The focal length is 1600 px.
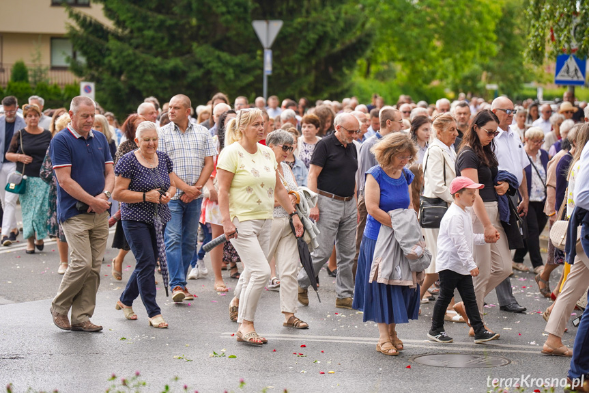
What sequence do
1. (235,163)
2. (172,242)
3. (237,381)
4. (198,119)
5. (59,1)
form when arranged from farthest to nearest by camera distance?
(59,1) → (198,119) → (172,242) → (235,163) → (237,381)

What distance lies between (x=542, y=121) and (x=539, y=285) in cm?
1655

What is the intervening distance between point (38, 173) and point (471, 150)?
34.9 ft

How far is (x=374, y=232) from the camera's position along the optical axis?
1450cm

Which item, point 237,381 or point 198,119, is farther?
point 198,119

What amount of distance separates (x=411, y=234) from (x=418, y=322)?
2.96 m

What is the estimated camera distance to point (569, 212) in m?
14.4

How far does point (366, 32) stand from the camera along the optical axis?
58719mm

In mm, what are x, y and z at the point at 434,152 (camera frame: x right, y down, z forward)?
(1482, -463, 16984)

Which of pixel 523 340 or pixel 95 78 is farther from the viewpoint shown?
pixel 95 78

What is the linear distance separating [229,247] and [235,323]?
348 cm

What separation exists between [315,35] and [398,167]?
131 feet

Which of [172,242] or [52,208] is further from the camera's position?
[52,208]

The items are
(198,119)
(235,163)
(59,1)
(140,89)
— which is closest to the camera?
(235,163)

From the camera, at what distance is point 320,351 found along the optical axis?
14.2 metres

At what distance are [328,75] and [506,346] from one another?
146 feet

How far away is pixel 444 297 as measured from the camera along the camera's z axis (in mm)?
14891

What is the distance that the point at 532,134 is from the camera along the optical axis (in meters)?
22.7

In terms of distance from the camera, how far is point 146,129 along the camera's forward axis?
15.6 meters

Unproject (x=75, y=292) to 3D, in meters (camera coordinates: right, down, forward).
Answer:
(-2.08, 0.92, 15.25)

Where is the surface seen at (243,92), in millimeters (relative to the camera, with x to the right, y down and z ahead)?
(-1772, -3591, 55500)

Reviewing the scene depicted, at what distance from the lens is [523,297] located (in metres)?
19.3

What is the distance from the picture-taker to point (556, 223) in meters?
14.6
